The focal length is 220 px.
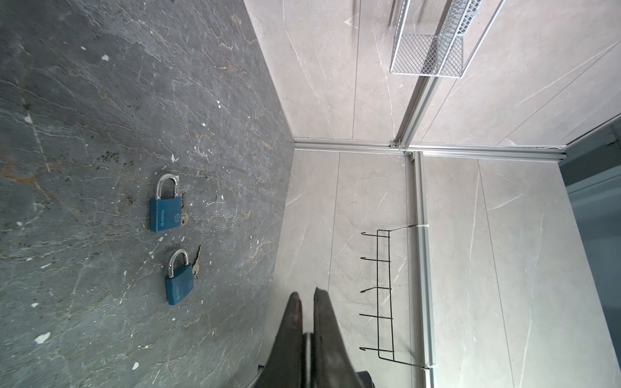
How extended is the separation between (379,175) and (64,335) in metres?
0.814

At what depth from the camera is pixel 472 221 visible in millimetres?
722

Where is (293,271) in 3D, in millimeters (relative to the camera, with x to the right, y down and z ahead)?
(-57, 283, 752)

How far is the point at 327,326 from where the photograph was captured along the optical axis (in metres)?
0.075

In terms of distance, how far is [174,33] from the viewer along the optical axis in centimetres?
26.5

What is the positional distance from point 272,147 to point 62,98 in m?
0.453

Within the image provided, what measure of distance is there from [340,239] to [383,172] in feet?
0.948

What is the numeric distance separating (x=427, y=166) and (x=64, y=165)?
0.901 meters

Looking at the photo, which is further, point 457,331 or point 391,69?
point 457,331

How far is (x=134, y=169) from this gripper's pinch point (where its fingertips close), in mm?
236

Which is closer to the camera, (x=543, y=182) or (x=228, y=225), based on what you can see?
(x=228, y=225)

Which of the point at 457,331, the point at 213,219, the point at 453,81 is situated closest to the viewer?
the point at 213,219

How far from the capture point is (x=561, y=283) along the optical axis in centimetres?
63.2

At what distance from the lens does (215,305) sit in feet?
1.281

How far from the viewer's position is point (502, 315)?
0.622 meters

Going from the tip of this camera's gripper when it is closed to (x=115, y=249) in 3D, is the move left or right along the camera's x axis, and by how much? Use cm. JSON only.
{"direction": "left", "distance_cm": 19.1}

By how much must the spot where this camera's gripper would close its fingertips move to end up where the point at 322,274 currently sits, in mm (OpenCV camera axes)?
(44, 235, 643)

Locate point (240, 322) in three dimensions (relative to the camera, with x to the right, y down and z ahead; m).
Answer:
(-0.157, 0.293, 0.492)

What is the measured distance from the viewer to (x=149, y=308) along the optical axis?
0.840ft

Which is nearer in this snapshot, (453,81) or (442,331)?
(453,81)

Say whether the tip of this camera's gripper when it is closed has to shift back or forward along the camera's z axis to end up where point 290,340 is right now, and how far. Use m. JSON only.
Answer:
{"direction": "back", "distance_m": 0.024}

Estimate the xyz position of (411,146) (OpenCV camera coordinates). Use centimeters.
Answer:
(38.4, -13.1, 82.3)

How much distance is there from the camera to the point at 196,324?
34.2 cm

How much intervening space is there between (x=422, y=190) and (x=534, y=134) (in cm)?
37.7

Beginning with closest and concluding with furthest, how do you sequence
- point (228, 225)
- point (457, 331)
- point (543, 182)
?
point (228, 225) < point (457, 331) < point (543, 182)

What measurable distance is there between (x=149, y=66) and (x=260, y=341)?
673 mm

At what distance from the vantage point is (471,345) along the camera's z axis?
0.608 meters
